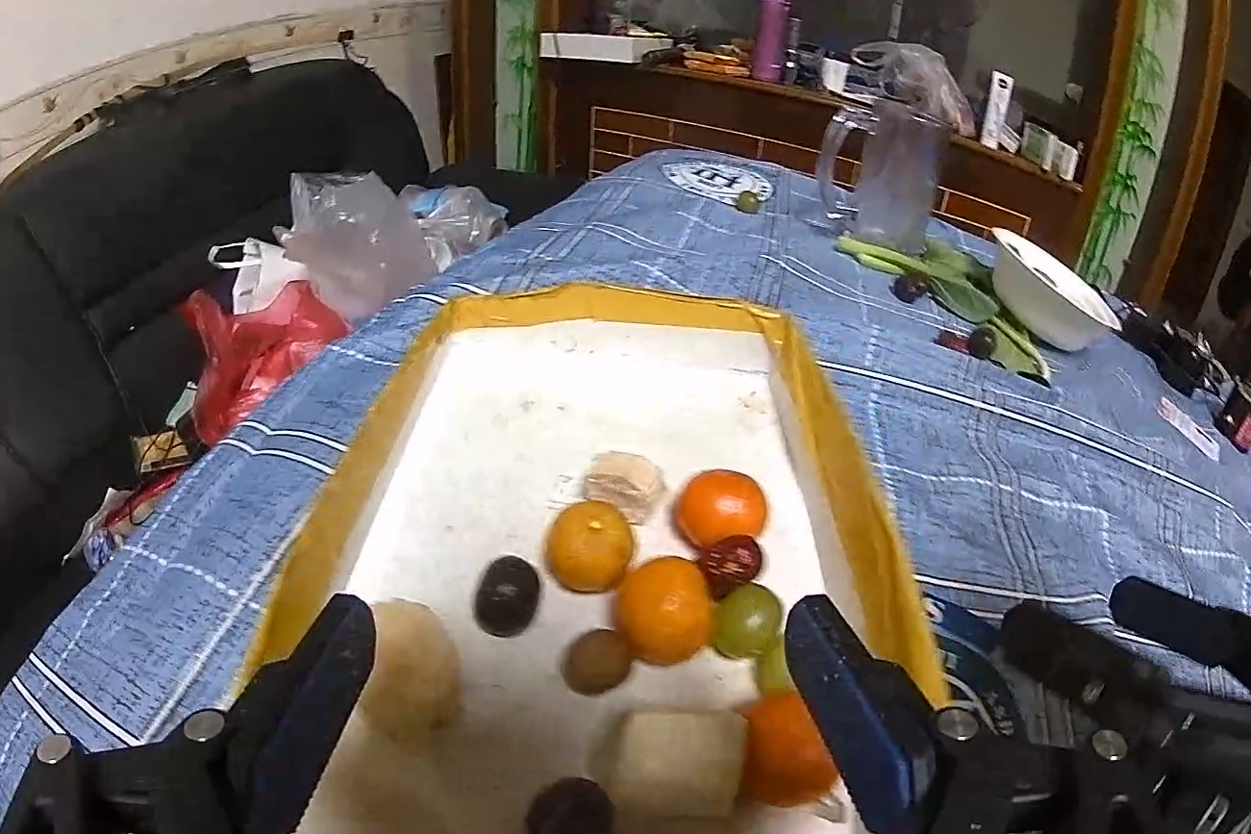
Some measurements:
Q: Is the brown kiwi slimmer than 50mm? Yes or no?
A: yes
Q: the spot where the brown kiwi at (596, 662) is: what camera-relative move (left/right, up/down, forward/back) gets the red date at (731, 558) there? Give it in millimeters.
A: left 47, down 27, back 25
